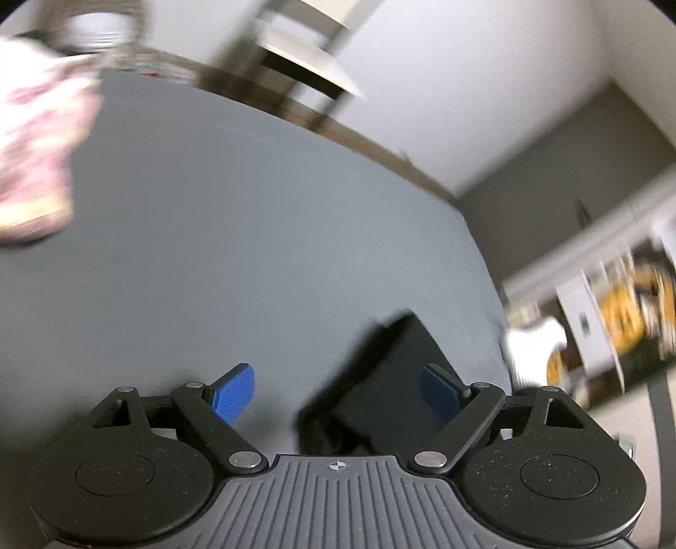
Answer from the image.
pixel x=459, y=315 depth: 0.447 m.
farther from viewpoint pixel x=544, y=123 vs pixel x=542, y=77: Pixel x=544, y=123.
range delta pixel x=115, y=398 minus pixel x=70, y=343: -0.050 m.
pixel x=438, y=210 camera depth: 0.611 m.
